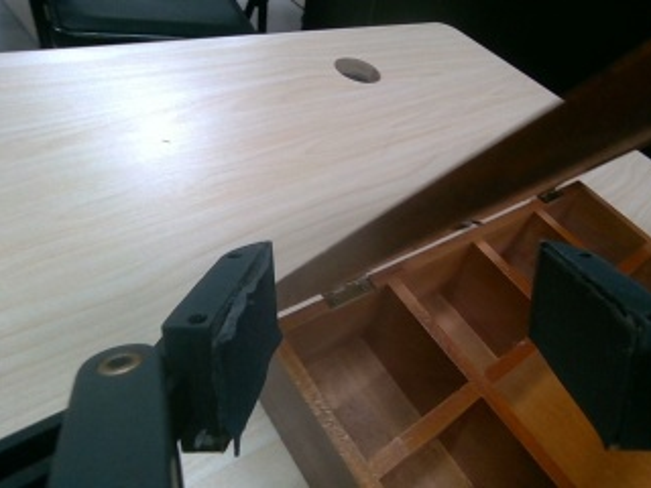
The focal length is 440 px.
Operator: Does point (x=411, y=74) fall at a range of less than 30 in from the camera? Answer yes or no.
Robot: Yes
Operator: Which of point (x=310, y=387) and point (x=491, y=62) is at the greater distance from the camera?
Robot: Point (x=491, y=62) is the more distant one.
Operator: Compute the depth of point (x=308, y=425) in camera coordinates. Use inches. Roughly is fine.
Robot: Depth: 7 in.
